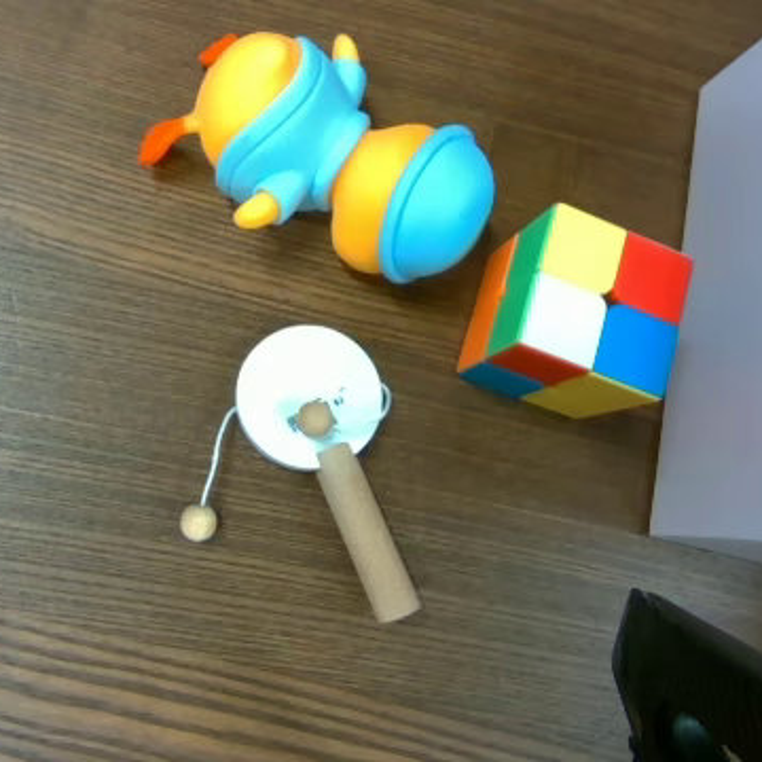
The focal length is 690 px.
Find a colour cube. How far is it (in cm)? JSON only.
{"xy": [570, 341], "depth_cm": 20.8}
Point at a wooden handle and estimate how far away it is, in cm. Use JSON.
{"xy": [371, 549], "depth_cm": 22.1}
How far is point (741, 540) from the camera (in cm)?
21.8
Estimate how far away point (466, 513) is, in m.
0.244
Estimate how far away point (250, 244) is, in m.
0.252
